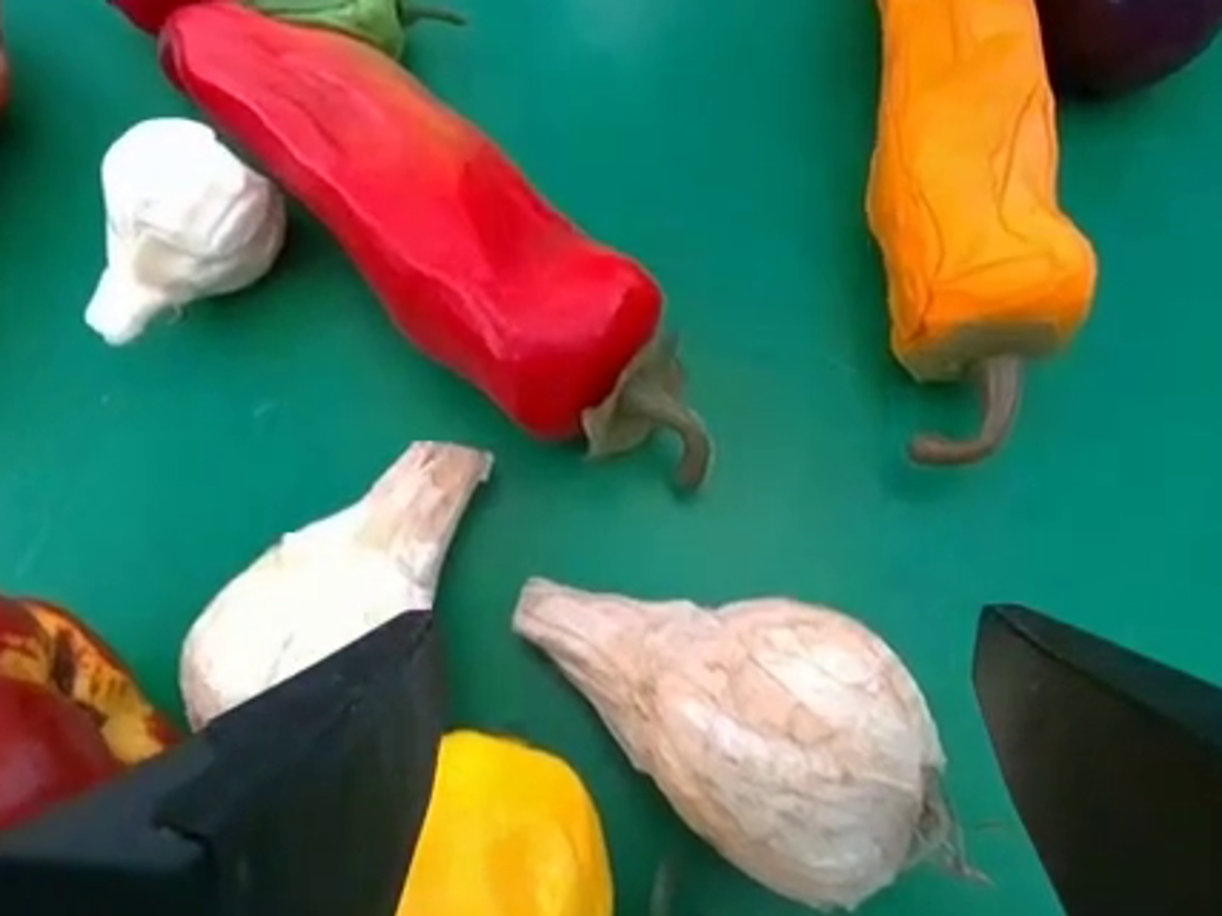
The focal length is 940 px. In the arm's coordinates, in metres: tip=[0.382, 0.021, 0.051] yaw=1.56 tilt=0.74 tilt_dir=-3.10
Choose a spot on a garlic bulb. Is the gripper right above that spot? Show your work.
Garlic bulb: pixel (759, 714)
Spot straight below the gripper: (696, 700)
Gap right in the picture: about 0.008 m
Gap up in the picture: about -0.003 m
Picture right, in the arm's axes = (cos(yaw), sin(yaw)) = (cos(1.56), sin(1.56)) = (0.011, 1.000)
Picture up, in the arm's axes = (-sin(yaw), cos(yaw)) = (-1.000, 0.011)
Move = gap right * picture right + gap up * picture up = 0.008 * (0.011, 1.000) + (-0.003) * (-1.000, 0.011) = (0.003, 0.008) m
Goal = tip + move = (0.382, 0.021) + (0.003, 0.008) = (0.385, 0.029) m
Distance to move = sqrt(0.003^2 + 0.008^2) = 0.009 m
Lined up (within 0.02 m)? 0.009 < 0.02, so yes
